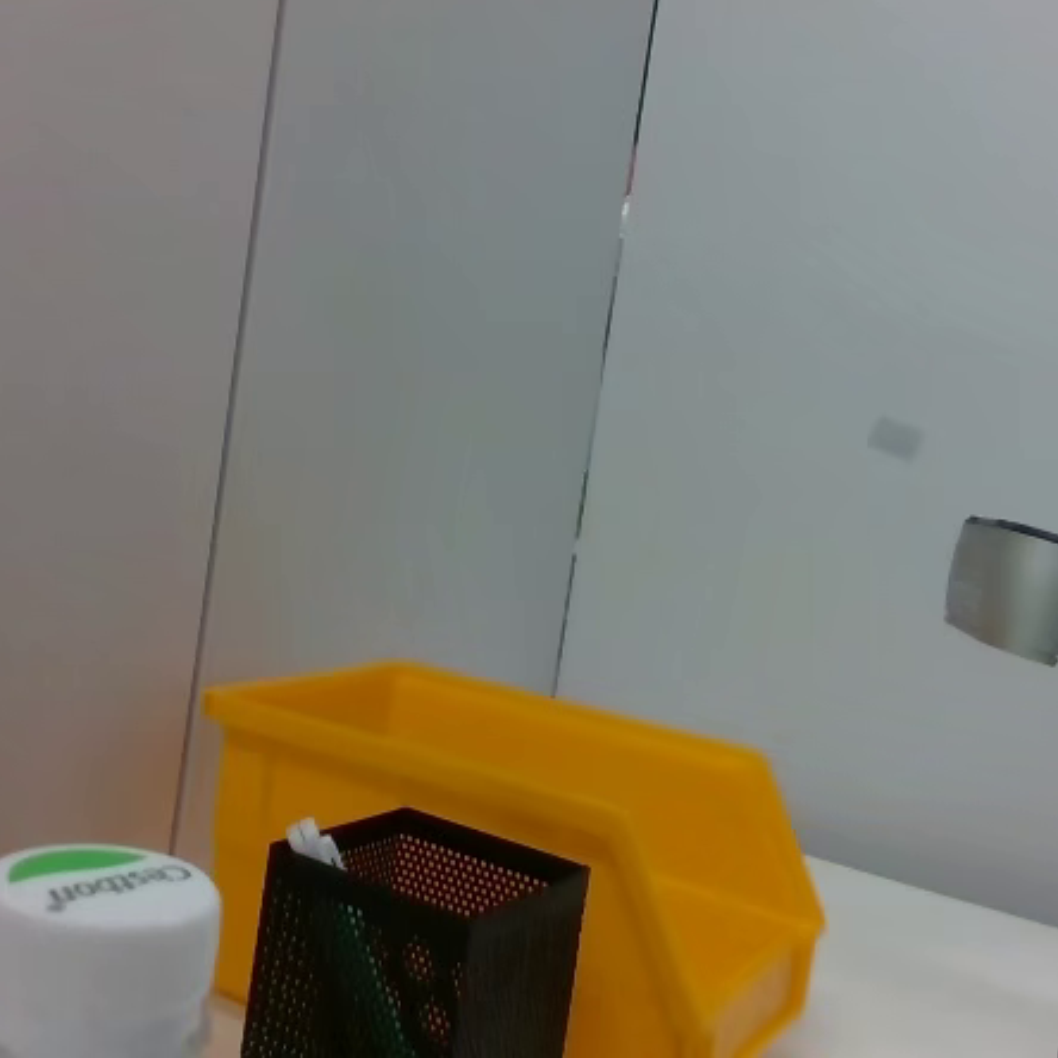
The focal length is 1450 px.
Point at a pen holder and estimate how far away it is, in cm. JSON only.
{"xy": [434, 949], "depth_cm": 39.3}
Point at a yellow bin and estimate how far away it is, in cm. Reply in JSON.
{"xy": [706, 920], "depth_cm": 59.1}
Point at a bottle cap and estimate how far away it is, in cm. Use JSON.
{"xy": [86, 940], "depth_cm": 17.6}
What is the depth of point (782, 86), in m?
0.956
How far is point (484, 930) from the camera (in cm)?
39.5
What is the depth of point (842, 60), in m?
0.940
